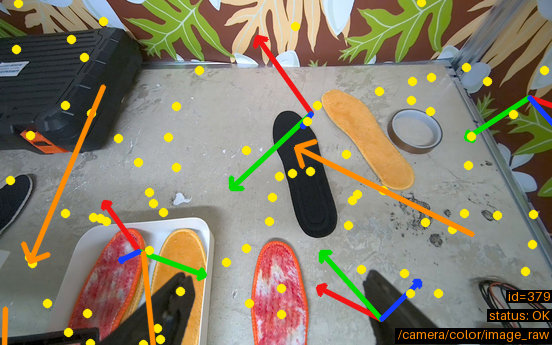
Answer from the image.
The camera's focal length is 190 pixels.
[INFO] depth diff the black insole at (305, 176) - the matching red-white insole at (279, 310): 8.1 cm
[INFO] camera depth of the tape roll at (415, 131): 36.7 cm
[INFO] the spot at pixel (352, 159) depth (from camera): 35.1 cm
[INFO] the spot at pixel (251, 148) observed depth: 37.3 cm
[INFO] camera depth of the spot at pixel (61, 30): 46.2 cm
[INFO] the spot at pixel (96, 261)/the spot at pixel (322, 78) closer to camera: the spot at pixel (96, 261)
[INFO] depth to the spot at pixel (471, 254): 27.5 cm
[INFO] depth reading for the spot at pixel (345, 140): 37.0 cm
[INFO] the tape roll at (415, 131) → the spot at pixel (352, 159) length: 13.5 cm
